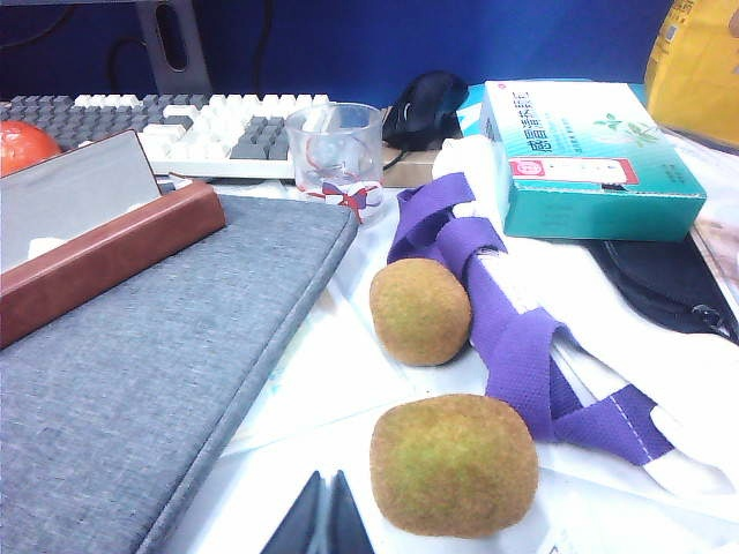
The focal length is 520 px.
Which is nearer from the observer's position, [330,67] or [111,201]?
[111,201]

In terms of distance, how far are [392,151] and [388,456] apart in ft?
1.241

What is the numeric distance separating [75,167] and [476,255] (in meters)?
0.296

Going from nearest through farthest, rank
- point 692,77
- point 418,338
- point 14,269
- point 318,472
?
point 318,472, point 418,338, point 14,269, point 692,77

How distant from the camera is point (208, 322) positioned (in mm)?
299

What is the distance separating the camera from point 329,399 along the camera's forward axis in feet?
0.910

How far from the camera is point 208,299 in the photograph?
0.316m

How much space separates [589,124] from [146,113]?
1.550ft

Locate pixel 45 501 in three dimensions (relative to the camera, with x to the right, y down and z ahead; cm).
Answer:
(-13.5, 9.2, 21.4)

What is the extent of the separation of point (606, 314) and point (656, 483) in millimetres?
80

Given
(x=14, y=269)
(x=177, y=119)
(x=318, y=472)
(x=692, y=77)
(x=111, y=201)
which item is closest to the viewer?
(x=318, y=472)

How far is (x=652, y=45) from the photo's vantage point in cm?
56.6

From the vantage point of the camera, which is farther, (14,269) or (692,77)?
(692,77)

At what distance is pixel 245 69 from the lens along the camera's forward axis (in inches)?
24.43

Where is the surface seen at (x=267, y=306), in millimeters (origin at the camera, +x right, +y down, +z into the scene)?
(-64, 18, 310)

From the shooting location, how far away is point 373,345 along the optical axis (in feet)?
1.024

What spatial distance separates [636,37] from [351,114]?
0.335 metres

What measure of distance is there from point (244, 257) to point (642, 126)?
273 millimetres

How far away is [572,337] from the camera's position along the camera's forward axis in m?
0.240

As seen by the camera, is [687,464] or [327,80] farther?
[327,80]

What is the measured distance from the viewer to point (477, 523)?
0.202 m

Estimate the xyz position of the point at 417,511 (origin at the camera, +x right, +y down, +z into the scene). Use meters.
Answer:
(0.016, 0.091, 0.202)

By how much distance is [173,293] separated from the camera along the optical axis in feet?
1.060
